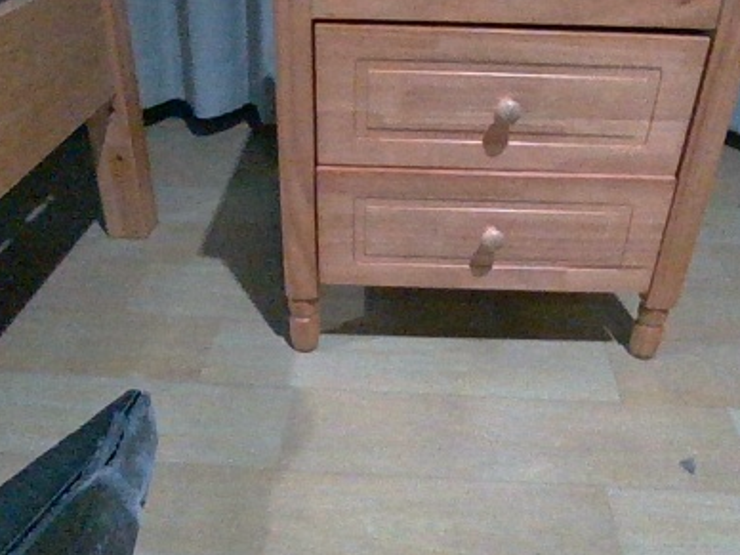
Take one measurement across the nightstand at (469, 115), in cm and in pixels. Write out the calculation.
Real size ≈ 42.5 cm
Opposite edges: (277, 111), (729, 121)
Apparent size = sqrt((729 - 277)^2 + (121 - 111)^2) = 452 px
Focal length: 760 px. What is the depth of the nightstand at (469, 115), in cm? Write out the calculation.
Depth = focal length * real size / apparent size = 760 * 42.5 / 452 = 71.5 cm
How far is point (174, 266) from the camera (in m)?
1.043
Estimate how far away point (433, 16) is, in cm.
66.8
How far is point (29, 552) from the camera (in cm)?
7.2
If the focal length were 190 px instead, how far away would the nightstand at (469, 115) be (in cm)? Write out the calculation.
Depth = focal length * real size / apparent size = 190 * 42.5 / 452 = 17.9 cm
